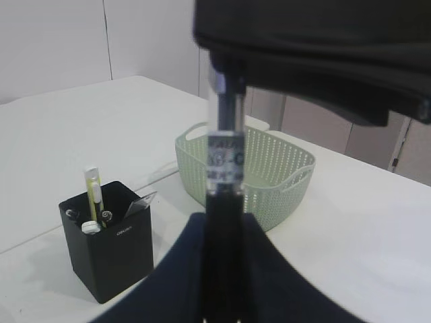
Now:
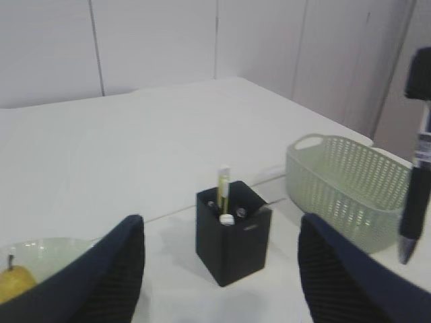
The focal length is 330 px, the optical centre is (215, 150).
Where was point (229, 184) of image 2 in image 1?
[102, 187]
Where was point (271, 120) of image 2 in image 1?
[170, 115]
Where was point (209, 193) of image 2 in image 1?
[76, 200]
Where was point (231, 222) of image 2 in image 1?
[96, 229]
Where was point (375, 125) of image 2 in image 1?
[281, 116]
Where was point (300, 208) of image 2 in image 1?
[197, 201]
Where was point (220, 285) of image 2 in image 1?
[99, 302]
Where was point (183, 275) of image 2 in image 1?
[56, 301]
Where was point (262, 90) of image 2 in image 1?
[162, 87]
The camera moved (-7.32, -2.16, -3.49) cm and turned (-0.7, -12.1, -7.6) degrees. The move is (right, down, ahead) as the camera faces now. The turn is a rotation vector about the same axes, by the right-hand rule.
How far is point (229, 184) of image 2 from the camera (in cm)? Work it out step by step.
Match in image 1: (102, 187)
Lens distortion: small
Without the rotation = (102, 187) rotated by (0.7, 12.1, 7.6) degrees = (172, 171)
Disparity in x = 172 − 229 = -57 px
Pixels from centre = 172 − 215 = -43 px
Depth = (focal length × move right − pixels from centre × move ahead) ÷ disparity = (330 × (-7.32) − (-43) × (-3.49)) ÷ (-57) = (-2415.6 − 150.07) ÷ (-57) = -2565.67 ÷ (-57) = 45.0 cm
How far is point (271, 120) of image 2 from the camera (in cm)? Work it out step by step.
Match in image 1: (170, 115)
Lens distortion: small
Without the rotation = (170, 115) rotated by (0.7, 12.1, 7.6) degrees = (245, 110)
Disparity in x = 245 − 271 = -26 px
Pixels from centre = 245 − 215 = 30 px
Depth = (focal length × move right − pixels from centre × move ahead) ÷ disparity = (330 × (-7.32) − 30 × (-3.49)) ÷ (-26) = (-2415.6 − (-104.7)) ÷ (-26) = -2310.9 ÷ (-26) = 88.9 cm
